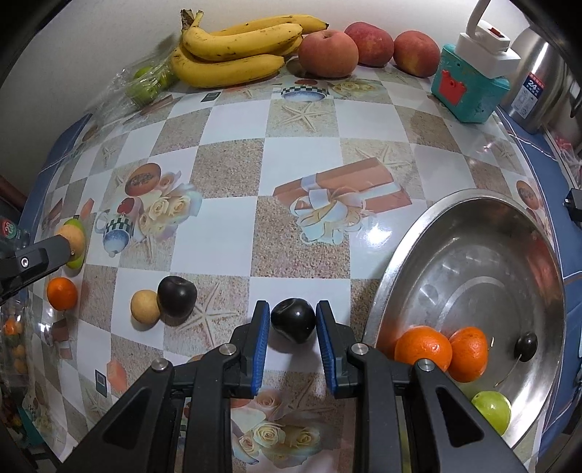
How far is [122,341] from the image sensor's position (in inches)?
5.42

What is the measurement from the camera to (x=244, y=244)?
0.500 ft

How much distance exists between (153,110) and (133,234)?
0.650 ft

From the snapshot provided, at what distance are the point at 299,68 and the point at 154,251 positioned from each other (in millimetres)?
277

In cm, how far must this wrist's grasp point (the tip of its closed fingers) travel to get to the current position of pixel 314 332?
2.0

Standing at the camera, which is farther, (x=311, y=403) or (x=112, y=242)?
(x=112, y=242)

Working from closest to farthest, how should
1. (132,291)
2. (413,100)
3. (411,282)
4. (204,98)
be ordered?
(411,282) → (132,291) → (413,100) → (204,98)

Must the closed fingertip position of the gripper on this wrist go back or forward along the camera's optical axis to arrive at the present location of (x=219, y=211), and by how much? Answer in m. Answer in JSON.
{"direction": "forward", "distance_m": 0.033}

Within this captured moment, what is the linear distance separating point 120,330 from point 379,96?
345 mm

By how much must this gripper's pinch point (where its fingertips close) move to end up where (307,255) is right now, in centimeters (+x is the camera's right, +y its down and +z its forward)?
(1.1, -3.3, 1.7)

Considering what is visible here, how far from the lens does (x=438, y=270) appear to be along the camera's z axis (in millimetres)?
133

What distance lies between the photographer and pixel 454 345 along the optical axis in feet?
0.32

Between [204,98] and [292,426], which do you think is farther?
[204,98]

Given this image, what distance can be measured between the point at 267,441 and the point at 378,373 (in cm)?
10.9

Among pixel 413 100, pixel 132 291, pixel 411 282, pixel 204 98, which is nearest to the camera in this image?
pixel 411 282

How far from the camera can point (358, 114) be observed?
18.1cm

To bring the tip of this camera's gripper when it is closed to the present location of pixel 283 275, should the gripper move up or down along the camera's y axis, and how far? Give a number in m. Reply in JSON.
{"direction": "up", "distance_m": 0.020}

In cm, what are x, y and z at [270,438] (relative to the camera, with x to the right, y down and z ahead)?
(-1.3, 12.7, 11.0)

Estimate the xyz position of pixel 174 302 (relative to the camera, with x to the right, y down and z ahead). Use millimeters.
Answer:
(-73, 33, 125)

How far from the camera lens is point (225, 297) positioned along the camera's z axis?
143 millimetres

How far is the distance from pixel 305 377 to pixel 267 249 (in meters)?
0.09

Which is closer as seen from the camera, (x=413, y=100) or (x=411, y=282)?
(x=411, y=282)

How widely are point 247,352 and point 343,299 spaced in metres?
0.08

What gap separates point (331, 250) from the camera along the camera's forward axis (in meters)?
0.15

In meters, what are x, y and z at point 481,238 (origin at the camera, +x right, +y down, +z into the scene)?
(0.156, -0.009, 0.131)

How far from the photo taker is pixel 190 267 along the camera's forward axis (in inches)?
5.97

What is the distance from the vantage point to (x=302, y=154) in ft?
0.56
